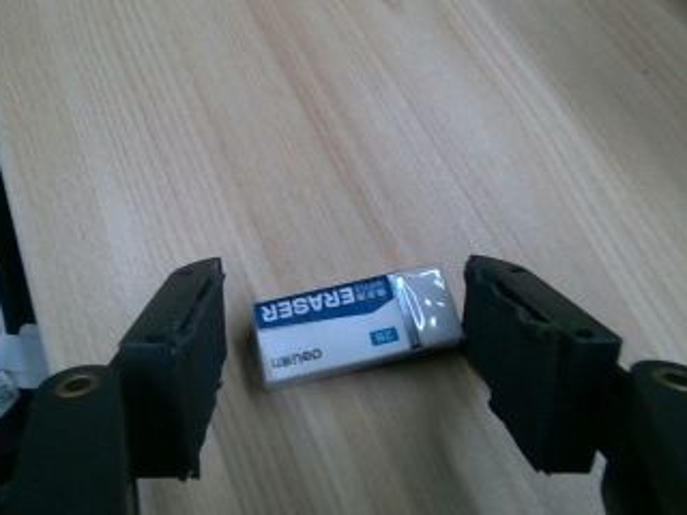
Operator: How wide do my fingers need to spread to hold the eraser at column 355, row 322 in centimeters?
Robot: roughly 1.8 centimetres
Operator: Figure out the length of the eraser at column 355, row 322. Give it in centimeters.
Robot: Maybe 4.3 centimetres.
